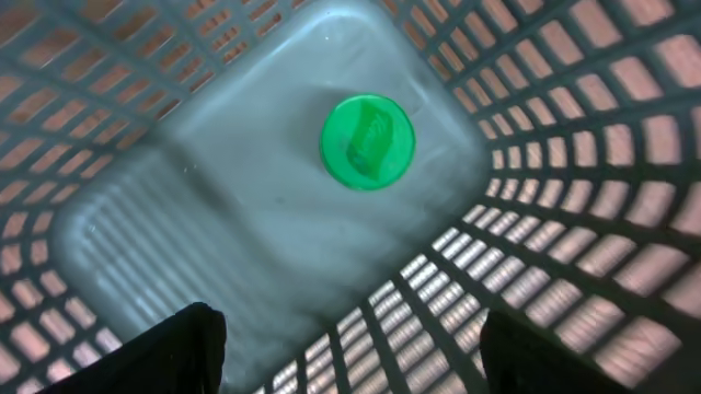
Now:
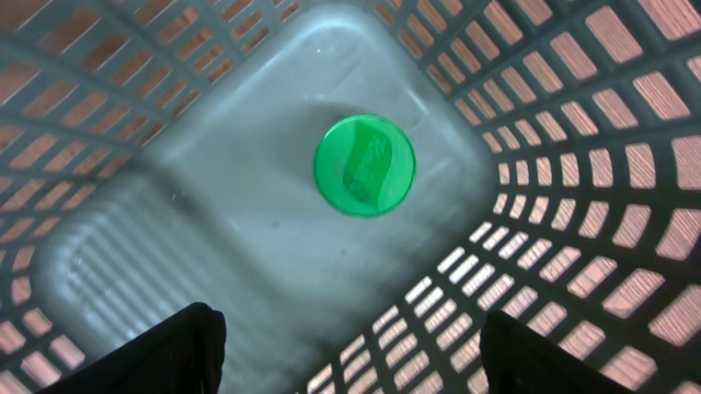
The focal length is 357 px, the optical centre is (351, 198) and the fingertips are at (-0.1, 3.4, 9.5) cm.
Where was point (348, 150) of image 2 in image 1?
[353, 127]
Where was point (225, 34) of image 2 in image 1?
[242, 16]
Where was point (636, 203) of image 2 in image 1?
[617, 181]
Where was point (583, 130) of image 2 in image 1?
[570, 114]
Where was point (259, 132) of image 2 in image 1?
[268, 113]
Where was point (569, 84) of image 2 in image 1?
[557, 70]
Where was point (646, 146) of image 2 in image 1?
[626, 128]
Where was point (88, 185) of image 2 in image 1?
[106, 155]
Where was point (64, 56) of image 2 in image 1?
[100, 25]
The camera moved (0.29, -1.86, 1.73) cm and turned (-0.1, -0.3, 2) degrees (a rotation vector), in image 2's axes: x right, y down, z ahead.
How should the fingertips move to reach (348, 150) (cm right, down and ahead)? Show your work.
In image 1: (353, 127)
Lens distortion: small
Corrected for the turn = (353, 127) rotated by (0.1, 0.3, -2) degrees = (352, 126)
Parallax in y = 126 − 150 = -24 px
Pixels from centre = 126 − 198 = -72 px
Depth = (focal length × move down − pixels from centre × move ahead) / parallax = (357 × (-1.86) − (-72) × 1.73) / (-24) = (-664.02 − (-124.56)) / (-24) = -539.46 / (-24) = 22.5 cm
Right of the camera = (x − centre x) × depth / focal length = (348 − 351) × 22.5 / 357 = -0.2 cm
Down from the camera = (y − centre y) × depth / focal length = (150 − 198) × 22.5 / 357 = -3.0 cm
From the fingertips = (right, down, depth) − fingertips = (-0.2, -3.0, 22.5) − (-0.1, 3.4, 9.5) = (-0.1, -6.4, 13.0) cm
Between the fingers? no
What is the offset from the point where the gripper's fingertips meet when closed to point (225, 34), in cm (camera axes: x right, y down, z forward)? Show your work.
In image 1: (242, 16)
Lens distortion: small
Corrected for the turn = (242, 16) rotated by (0.1, 0.3, -2) degrees = (238, 19)
Parallax in y = 19 − 34 = -15 px
Pixels from centre = 19 − 198 = -179 px
Depth = (focal length × move down − pixels from centre × move ahead) / parallax = (357 × (-1.86) − (-179) × 1.73) / (-15) = (-664.02 − (-309.67)) / (-15) = -354.35 / (-15) = 23.6 cm
Right of the camera ≈ -8.5 cm
Down from the camera ≈ -10.9 cm
From the fingertips = (right, down, depth) − fingertips = (-8.5, -10.9, 23.6) − (-0.1, 3.4, 9.5) = (-8.4, -14.3, 14.1) cm
Between the fingers? no
